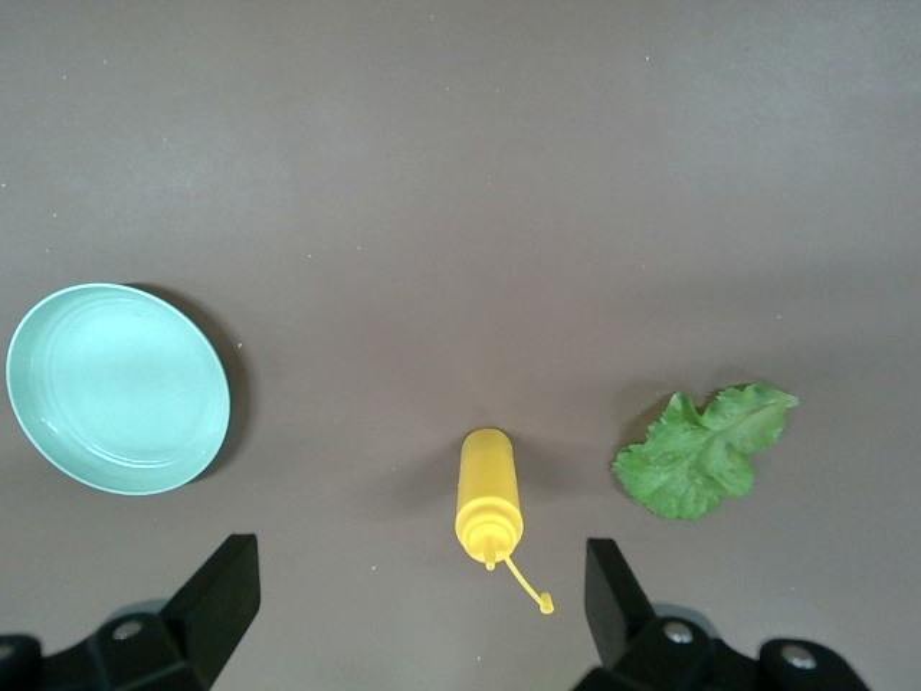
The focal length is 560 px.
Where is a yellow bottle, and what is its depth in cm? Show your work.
Position in the image: (491, 524)
Edge pixels: (458, 536), (521, 520)
Apparent size = sqrt((521 - 458)**2 + (536 - 520)**2) = 65 px
Actual size ~ 4.5 cm
Depth = focal length * actual size / apparent size = 560 * 4.5 / 65 = 38.8 cm
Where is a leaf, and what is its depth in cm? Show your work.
Position in the image: (688, 464)
Edge pixels: (649, 508), (765, 386)
Apparent size = sqrt((765 - 649)**2 + (508 - 386)**2) = 168 px
Actual size ~ 15.2 cm
Depth = focal length * actual size / apparent size = 560 * 15.2 / 168 = 50.7 cm
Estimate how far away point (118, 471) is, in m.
0.52
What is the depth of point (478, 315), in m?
0.49
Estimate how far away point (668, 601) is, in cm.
55.8
